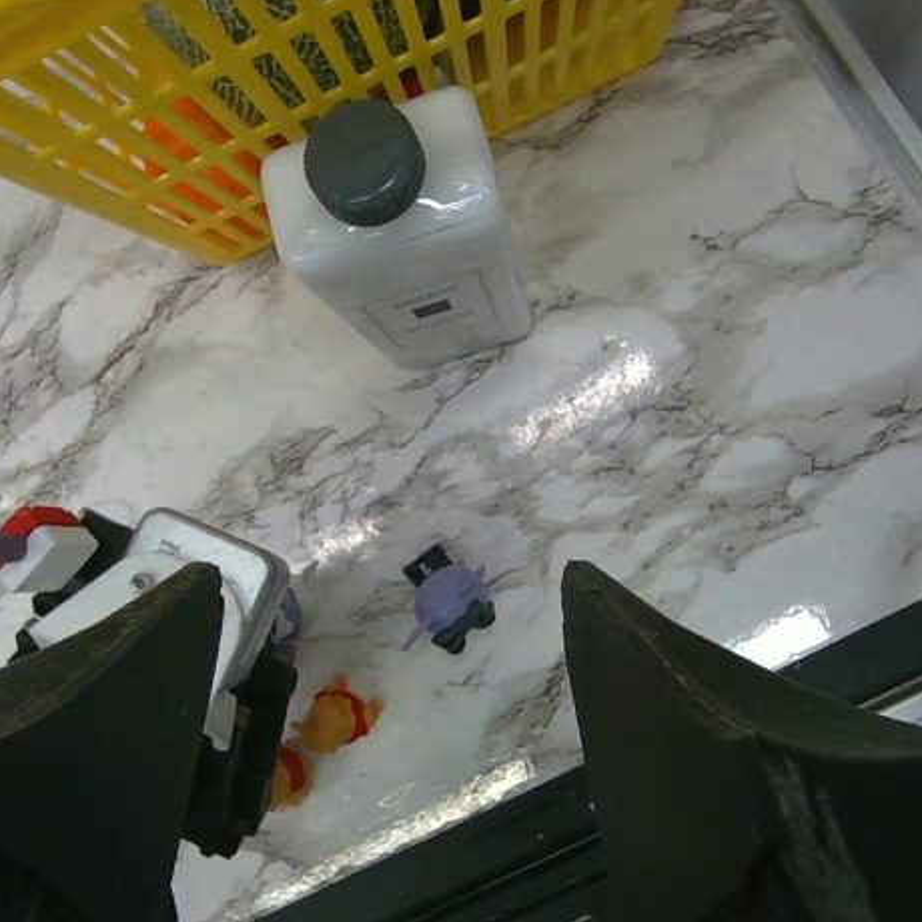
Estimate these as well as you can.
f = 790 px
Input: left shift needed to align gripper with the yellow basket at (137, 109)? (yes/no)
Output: yes
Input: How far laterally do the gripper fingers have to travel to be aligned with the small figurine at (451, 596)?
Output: right 21 mm
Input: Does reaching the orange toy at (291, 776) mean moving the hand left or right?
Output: left
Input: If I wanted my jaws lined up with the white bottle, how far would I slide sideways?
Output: left 3 mm
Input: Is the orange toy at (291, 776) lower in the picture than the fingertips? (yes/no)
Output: yes
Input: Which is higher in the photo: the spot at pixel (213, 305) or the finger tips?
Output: the spot at pixel (213, 305)
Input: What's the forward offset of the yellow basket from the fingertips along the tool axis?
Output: 186 mm
